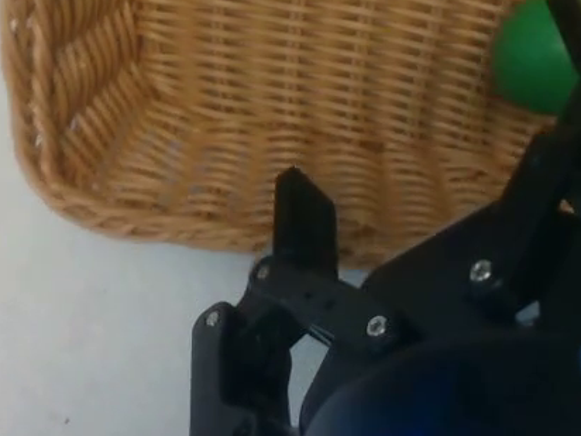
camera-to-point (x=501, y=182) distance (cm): 34.1
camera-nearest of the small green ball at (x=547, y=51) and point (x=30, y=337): small green ball at (x=547, y=51)
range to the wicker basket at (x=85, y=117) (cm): 30.8
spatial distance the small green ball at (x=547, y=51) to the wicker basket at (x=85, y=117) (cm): 16.3
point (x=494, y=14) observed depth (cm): 31.8
